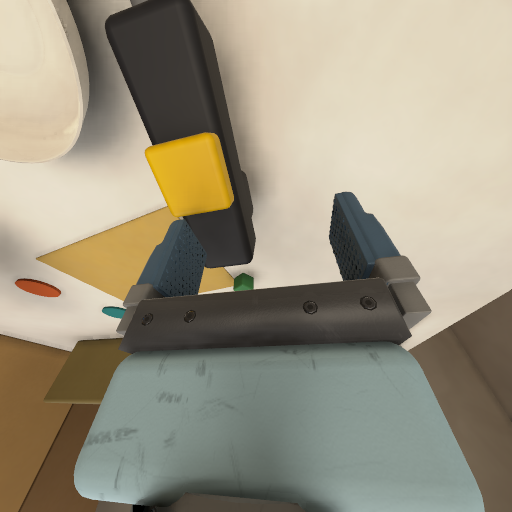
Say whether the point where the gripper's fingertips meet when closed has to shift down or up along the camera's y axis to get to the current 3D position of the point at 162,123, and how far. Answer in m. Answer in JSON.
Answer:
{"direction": "up", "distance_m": 0.071}

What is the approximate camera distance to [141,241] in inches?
12.97

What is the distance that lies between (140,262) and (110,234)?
0.261 ft

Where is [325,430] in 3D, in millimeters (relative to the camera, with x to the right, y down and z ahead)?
(16, 40, 42)

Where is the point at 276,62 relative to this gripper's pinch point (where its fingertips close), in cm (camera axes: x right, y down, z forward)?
(1.5, -14.9, 3.1)

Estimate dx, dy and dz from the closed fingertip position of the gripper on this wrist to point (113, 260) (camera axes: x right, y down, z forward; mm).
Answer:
(-290, 28, 243)

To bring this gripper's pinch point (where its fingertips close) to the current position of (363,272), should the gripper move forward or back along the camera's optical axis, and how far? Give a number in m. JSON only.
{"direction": "back", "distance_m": 0.050}

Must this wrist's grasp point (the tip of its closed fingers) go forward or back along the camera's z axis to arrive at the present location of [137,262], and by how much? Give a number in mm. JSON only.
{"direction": "forward", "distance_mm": 247}

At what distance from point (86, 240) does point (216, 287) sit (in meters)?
0.261

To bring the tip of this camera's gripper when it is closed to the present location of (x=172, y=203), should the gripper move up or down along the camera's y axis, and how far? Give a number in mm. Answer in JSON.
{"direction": "up", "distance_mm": 20}

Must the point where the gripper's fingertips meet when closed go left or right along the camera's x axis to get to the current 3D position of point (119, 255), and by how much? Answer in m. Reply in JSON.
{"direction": "left", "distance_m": 0.269}

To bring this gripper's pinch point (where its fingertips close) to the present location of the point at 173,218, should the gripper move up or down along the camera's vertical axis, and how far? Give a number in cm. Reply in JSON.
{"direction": "up", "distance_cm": 4.0}

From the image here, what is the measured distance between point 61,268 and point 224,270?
1.146 ft

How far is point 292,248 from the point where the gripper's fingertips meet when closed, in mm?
225

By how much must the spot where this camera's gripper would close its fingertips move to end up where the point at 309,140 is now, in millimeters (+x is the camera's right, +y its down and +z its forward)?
(57, -110, 77)

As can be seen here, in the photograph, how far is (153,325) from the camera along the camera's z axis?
6.9 cm

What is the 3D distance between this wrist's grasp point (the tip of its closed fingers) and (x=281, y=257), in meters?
0.242

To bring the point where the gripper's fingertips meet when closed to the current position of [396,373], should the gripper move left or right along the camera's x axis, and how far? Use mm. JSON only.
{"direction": "right", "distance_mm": 32}

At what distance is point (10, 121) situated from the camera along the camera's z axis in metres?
0.176

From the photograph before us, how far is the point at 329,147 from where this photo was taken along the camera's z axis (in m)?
0.212
